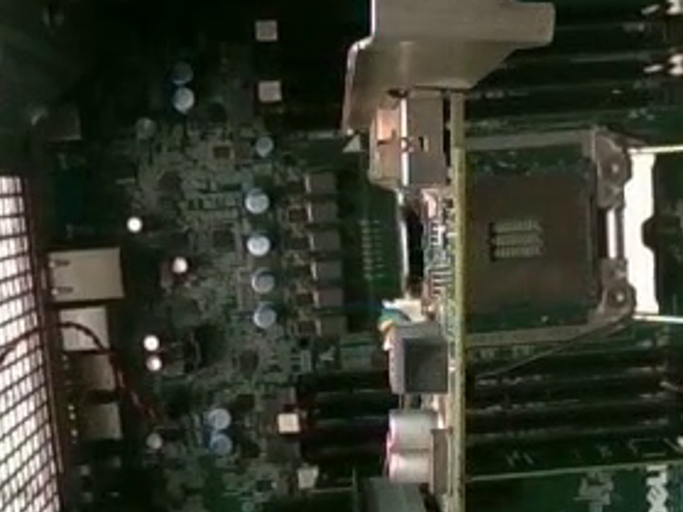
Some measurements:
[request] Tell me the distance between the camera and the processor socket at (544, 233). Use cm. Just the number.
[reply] 35.0
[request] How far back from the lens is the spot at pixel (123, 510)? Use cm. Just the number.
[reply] 34.6
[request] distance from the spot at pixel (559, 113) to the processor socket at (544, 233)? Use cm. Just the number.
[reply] 4.3
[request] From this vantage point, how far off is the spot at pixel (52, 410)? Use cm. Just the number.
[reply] 32.0
